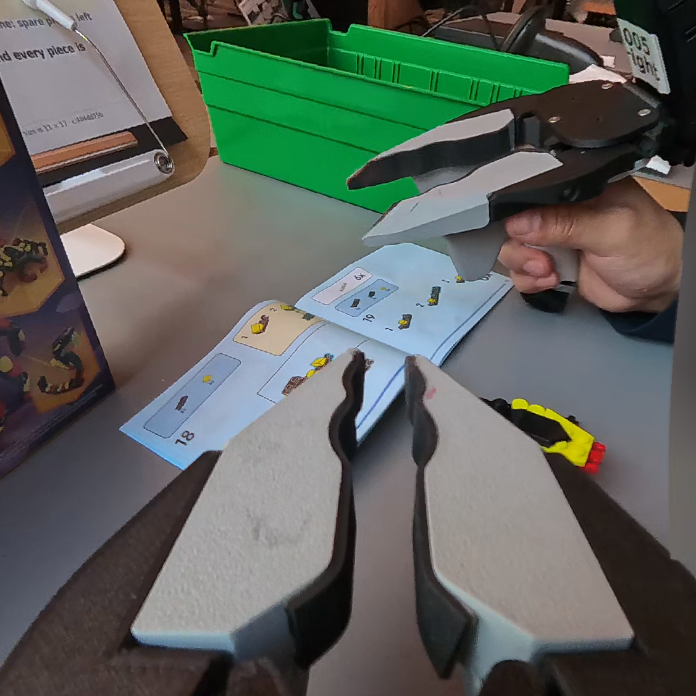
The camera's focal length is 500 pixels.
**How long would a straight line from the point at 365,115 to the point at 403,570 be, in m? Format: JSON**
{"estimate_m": 0.342}

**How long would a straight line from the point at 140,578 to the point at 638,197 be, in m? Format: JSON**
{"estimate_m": 0.299}

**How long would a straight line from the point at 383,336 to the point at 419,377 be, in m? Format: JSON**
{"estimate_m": 0.181}

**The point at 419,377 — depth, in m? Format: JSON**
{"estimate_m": 0.118}

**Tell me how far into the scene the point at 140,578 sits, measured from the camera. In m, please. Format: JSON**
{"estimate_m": 0.070}

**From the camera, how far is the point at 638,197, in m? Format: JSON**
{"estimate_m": 0.271}

